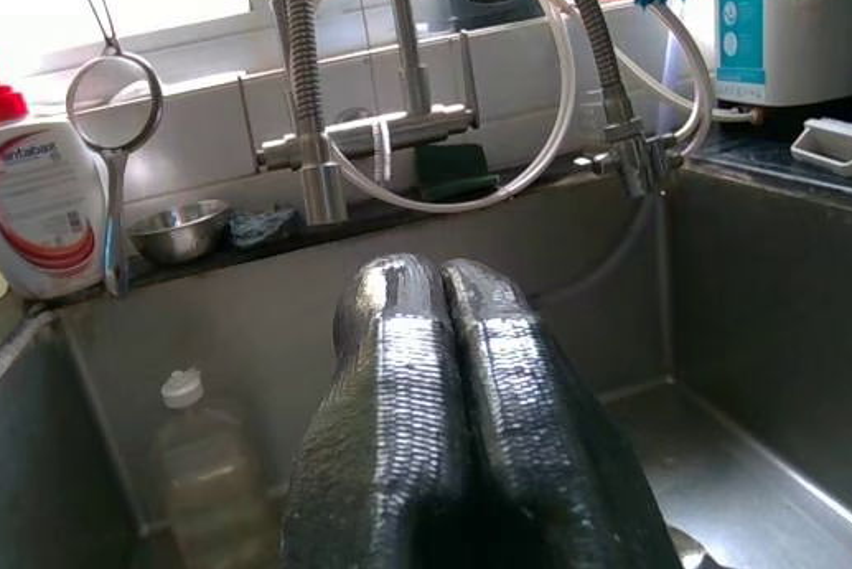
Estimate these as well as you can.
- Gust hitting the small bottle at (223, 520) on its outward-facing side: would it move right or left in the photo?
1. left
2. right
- 2
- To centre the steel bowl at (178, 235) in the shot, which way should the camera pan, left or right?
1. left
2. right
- 1
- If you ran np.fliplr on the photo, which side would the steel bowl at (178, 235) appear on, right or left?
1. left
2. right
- 2
